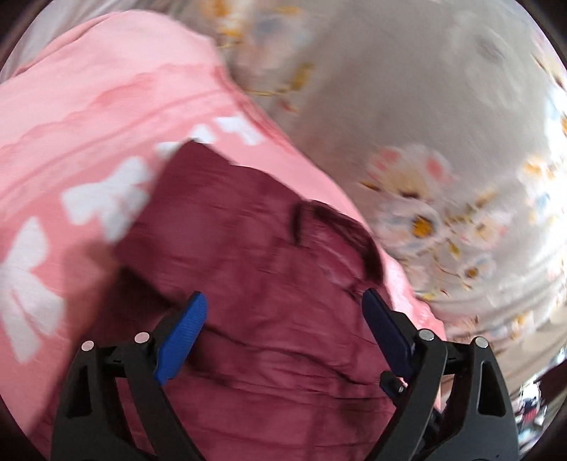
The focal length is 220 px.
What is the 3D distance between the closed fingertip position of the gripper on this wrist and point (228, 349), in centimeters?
9.5

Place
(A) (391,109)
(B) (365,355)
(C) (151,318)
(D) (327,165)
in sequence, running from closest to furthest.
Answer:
1. (C) (151,318)
2. (B) (365,355)
3. (A) (391,109)
4. (D) (327,165)

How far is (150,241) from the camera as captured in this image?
0.162m

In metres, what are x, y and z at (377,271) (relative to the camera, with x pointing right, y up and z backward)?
(0.189, -0.082, -0.402)

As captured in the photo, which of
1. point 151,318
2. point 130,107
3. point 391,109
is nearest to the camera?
point 151,318

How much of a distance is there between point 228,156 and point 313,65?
10.02 inches

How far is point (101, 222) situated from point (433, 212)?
0.638 metres

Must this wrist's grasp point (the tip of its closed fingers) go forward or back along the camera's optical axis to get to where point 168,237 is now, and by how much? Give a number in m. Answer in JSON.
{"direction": "forward", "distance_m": 0.044}

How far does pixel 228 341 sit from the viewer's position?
0.175m

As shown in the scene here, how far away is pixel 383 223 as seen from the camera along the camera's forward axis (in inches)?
21.90

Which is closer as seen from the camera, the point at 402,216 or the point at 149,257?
the point at 149,257

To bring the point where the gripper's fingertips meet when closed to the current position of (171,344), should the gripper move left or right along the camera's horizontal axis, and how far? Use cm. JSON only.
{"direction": "left", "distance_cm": 4.4}

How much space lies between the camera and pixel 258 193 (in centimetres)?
31.1

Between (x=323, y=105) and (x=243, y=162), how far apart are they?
0.697ft

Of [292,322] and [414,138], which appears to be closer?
[292,322]

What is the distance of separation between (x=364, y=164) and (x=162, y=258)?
438 millimetres

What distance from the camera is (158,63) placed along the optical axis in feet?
0.762

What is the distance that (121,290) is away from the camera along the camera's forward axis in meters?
0.143

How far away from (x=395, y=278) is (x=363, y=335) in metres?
0.347

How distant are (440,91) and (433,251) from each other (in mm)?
456

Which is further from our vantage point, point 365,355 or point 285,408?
point 365,355

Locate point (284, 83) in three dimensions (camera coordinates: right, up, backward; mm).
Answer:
(4, 313, -387)

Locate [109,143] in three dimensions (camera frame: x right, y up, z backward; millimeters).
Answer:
(-214, 107, -189)

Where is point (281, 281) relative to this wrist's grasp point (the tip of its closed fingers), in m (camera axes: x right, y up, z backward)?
(-0.001, -0.027, -0.131)

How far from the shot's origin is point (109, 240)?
15.4cm

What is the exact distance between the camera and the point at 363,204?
53.7 centimetres

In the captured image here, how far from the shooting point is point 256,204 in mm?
302
